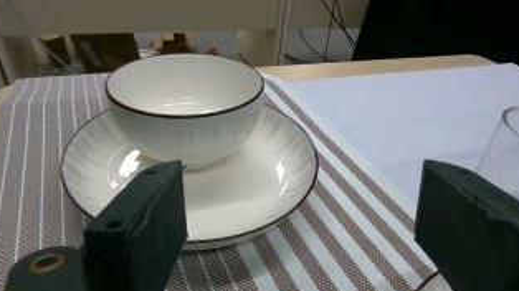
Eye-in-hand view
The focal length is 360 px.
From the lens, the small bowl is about 31.1cm away.
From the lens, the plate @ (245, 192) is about 27.2cm away.
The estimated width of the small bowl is 10.0cm.
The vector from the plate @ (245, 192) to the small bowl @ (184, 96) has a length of 10.4cm.
